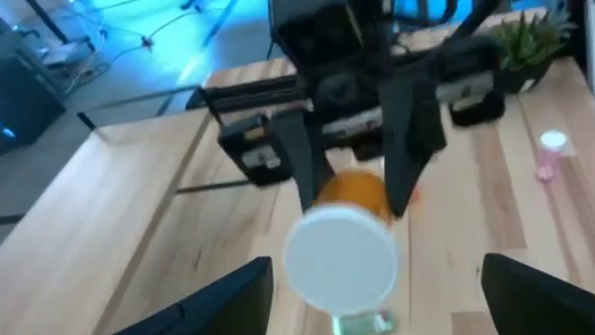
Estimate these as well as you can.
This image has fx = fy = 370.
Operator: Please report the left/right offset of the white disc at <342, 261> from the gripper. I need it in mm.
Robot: left by 11
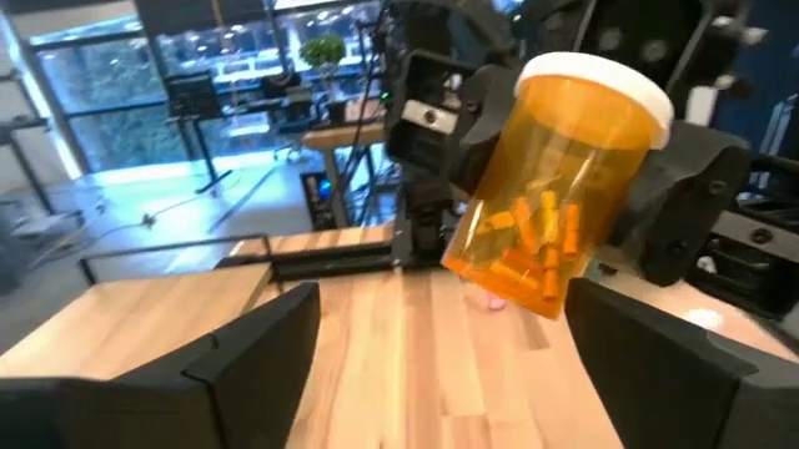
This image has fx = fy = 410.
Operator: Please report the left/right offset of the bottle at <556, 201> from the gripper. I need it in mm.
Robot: right by 30
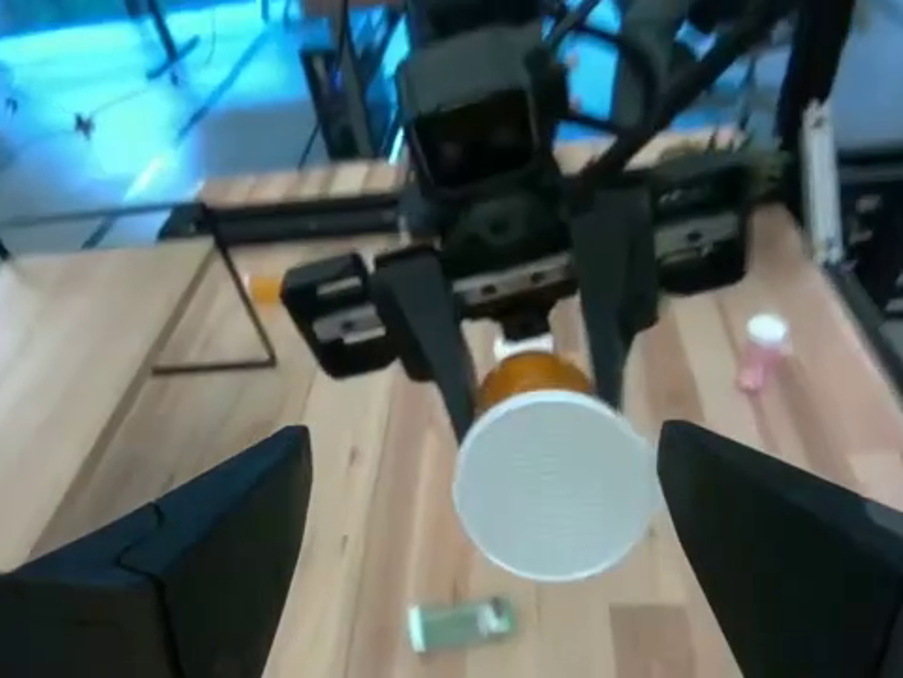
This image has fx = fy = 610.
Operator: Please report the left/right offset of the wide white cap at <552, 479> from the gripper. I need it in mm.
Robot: right by 18
